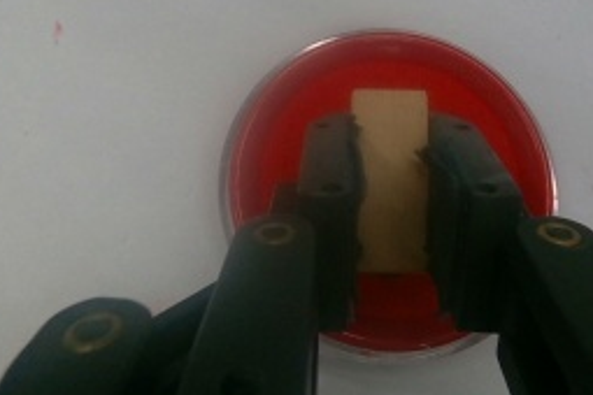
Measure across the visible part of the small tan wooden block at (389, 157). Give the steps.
Real size ≈ 3.4 cm
Edges: (389, 91), (389, 270)
Size in the image = 270 − 91 = 179 px
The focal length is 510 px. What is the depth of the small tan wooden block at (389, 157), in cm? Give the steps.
Distance from the camera = focal length × real size ÷ size in the image = 510 × 3.4 ÷ 179 = 9.7 cm
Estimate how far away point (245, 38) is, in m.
0.14
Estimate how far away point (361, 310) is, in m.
0.11
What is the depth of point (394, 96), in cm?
9.8
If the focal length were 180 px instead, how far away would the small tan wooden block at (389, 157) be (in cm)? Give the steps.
Distance from the camera = focal length × real size ÷ size in the image = 180 × 3.4 ÷ 179 = 3.4 cm
